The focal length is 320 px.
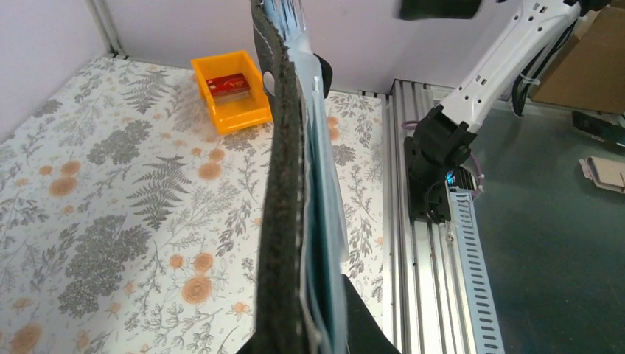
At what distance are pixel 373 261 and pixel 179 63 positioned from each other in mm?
684

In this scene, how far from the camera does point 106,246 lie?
473 mm

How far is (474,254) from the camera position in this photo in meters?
0.514

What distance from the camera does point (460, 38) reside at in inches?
28.04

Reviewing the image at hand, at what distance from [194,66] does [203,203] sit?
297mm

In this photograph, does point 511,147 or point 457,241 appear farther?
point 511,147

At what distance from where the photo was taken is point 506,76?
0.428 meters

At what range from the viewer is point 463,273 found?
492 mm

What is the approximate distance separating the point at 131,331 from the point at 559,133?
0.910 metres

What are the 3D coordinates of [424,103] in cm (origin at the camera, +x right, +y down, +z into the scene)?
(26.5, -17.2, 75.8)

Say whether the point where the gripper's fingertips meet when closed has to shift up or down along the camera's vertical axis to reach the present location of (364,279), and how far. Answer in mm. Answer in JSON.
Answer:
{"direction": "down", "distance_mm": 121}

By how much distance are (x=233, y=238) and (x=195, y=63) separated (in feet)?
1.242

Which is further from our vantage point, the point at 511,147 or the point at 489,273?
the point at 511,147

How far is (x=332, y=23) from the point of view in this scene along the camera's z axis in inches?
28.31

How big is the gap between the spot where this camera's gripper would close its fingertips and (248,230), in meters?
0.432

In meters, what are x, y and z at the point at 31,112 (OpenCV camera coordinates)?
(-0.564, -0.127, 0.630)

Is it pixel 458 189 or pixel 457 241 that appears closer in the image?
pixel 457 241

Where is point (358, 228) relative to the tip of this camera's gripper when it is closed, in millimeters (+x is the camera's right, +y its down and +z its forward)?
(72, 52, 435)

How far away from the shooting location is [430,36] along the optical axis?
2.349 ft

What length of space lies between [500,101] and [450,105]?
1.345ft

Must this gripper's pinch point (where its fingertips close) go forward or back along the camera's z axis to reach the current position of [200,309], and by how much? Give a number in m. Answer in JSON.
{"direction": "forward", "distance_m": 0.334}

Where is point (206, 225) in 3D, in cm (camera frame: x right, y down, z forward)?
(-17.1, 7.9, 51.0)

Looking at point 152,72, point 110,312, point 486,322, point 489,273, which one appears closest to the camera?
point 110,312

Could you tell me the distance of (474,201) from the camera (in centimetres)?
58.3

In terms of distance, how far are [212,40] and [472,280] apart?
0.758 metres

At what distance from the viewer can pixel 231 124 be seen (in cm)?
61.6

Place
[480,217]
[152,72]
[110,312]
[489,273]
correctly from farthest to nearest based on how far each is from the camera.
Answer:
[152,72]
[480,217]
[489,273]
[110,312]
